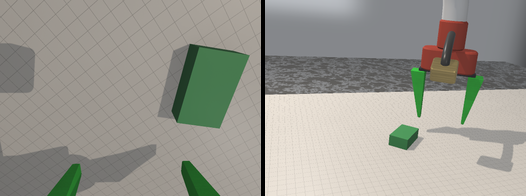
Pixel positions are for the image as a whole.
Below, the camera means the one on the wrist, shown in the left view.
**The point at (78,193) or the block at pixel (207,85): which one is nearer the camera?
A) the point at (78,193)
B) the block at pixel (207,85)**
B

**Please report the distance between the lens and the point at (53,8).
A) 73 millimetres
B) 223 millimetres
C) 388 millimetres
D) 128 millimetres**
D

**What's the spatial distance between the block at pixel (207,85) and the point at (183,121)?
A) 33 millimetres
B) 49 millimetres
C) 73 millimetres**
A

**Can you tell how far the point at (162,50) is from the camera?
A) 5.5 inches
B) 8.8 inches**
A

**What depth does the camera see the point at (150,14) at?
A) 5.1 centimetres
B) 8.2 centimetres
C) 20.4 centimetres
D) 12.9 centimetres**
D

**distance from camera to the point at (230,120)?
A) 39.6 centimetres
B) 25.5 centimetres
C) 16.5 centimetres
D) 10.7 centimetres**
C

